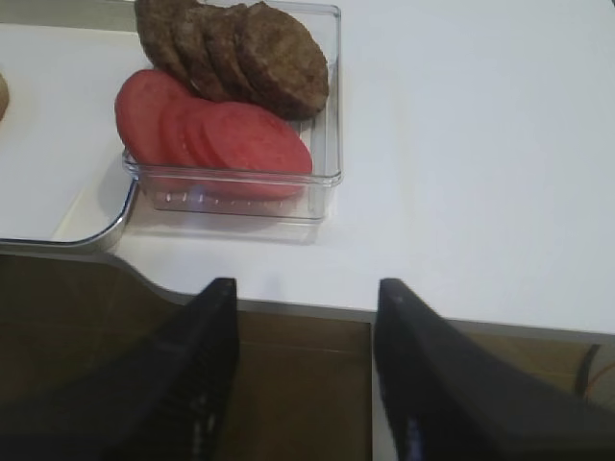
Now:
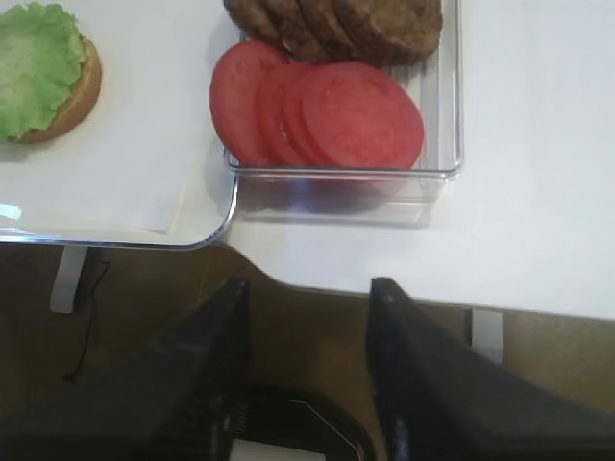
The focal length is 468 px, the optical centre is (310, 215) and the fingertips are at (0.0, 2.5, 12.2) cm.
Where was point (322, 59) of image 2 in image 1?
[225, 98]
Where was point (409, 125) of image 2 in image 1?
[300, 158]
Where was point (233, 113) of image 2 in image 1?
[137, 120]
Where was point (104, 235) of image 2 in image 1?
out of view
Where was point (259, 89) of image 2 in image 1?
[165, 110]
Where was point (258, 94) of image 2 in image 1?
[163, 113]
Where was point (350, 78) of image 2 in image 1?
[248, 114]
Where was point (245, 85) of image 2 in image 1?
[151, 102]
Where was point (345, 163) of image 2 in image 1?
[239, 168]
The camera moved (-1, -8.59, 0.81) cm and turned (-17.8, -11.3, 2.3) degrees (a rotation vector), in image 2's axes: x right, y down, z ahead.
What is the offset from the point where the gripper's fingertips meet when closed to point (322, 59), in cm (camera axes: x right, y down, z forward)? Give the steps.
Match in image 1: (225, 98)
Lens distortion: small
Corrected for the turn = (225, 98) rotated by (17.8, 11.3, -2.3) degrees = (305, -70)
Disparity in y = -70 - 59 = -129 px
Pixels from centre = -70 - 215 = -285 px
Depth = (focal length × move down - pixels from centre × move ahead) / disparity = (468 × (-8.59) - (-285) × 0.81) / (-129) = (-4020.12 - (-230.85)) / (-129) = -3789.27 / (-129) = 29.4 cm
Right of the camera = (x - centre x) × depth / focal length = (322 - 310) × 29.4 / 468 = 0.8 cm
Down from the camera = (y - centre y) × depth / focal length = (59 - 215) × 29.4 / 468 = -9.8 cm
From the fingertips = (right, down, depth) - fingertips = (0.8, -9.8, 29.4) - (0.0, 2.5, 12.2) = (0.8, -12.3, 17.2) cm
Between the fingers? no
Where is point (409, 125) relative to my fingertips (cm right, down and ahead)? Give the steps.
Match in image 1: (300, 158)
Lens distortion: small
Corrected for the turn = (300, 158) rotated by (17.8, 11.3, -2.3) degrees = (392, -5)
Disparity in y = -5 - 125 = -130 px
Pixels from centre = -5 - 215 = -220 px
Depth = (focal length × move down - pixels from centre × move ahead) / disparity = (468 × (-8.59) - (-220) × 0.81) / (-130) = (-4020.12 - (-178.2)) / (-130) = -3841.92 / (-130) = 29.6 cm
Right of the camera = (x - centre x) × depth / focal length = (409 - 310) × 29.6 / 468 = 6.3 cm
Down from the camera = (y - centre y) × depth / focal length = (125 - 215) × 29.6 / 468 = -5.7 cm
From the fingertips = (right, down, depth) - fingertips = (6.3, -5.7, 29.6) - (0.0, 2.5, 12.2) = (6.3, -8.2, 17.4) cm
Between the fingers? no
